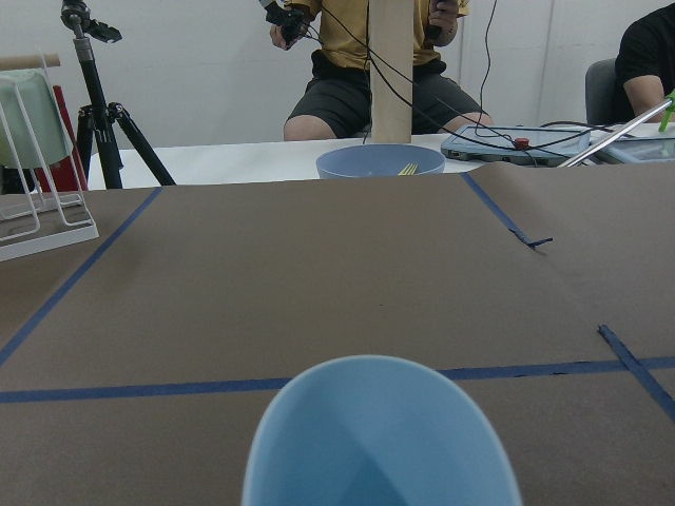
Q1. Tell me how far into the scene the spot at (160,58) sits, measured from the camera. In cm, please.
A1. 225.7

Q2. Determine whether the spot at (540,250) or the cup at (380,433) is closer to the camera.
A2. cup at (380,433)

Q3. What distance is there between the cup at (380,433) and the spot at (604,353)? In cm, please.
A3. 18.9

